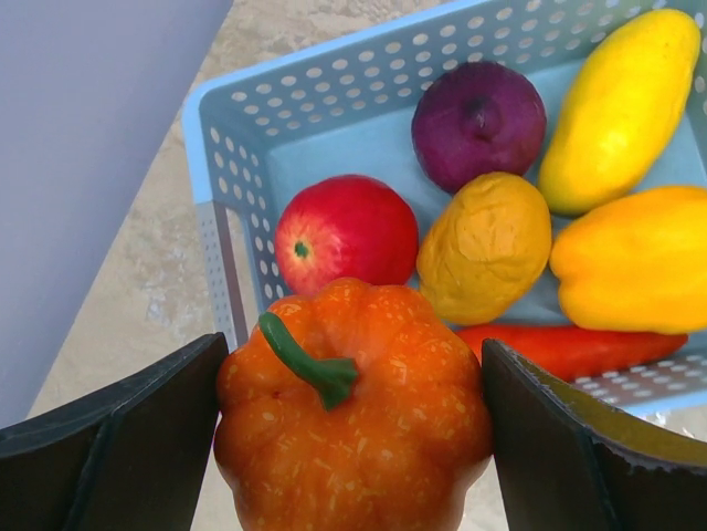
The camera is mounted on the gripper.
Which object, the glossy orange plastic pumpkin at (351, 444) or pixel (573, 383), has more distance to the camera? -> Pixel (573, 383)
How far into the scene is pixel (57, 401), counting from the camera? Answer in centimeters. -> 36.0 cm
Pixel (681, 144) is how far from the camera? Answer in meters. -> 0.276 m
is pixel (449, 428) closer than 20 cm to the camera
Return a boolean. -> True
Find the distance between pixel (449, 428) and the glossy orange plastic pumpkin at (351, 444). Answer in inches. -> 0.9 in
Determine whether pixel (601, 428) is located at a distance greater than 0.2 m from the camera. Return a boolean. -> False
